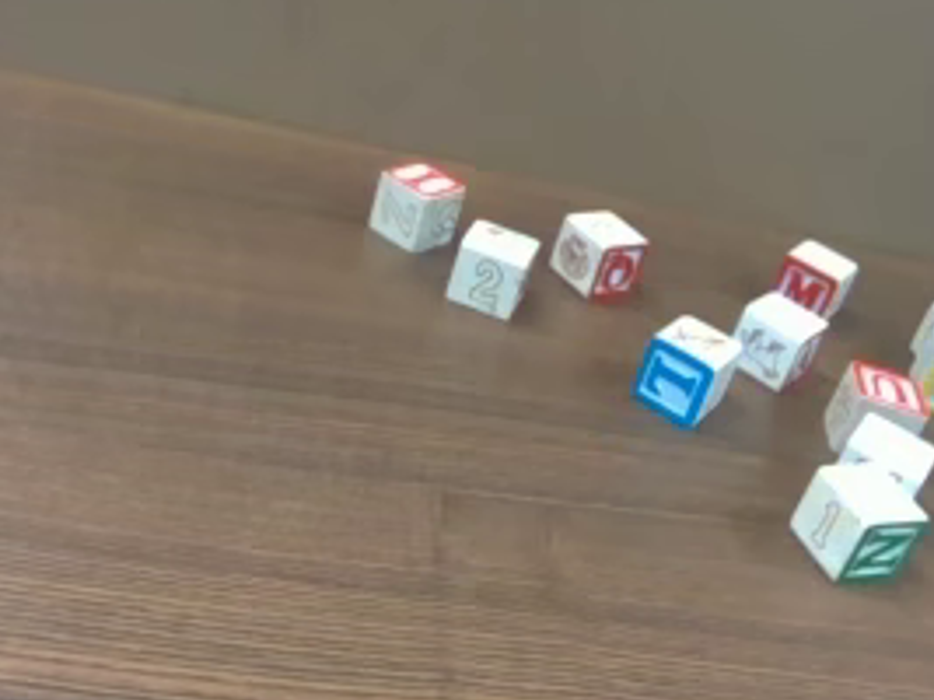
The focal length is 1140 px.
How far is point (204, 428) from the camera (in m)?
0.387
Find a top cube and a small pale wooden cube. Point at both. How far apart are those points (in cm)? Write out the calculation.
Top cube: at (418, 194), depth ≈ 52.1 cm
Small pale wooden cube: at (494, 260), depth ≈ 49.1 cm
Offset across the image ≈ 4.7 cm
Depth offset = 52.1 - 49.1 = 3.0 cm
Distance = √(offset across the image² + depth offset²) = √(4.7² + 3.0²) = 5.6 cm
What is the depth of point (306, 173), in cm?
58.0
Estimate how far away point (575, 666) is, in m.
0.337
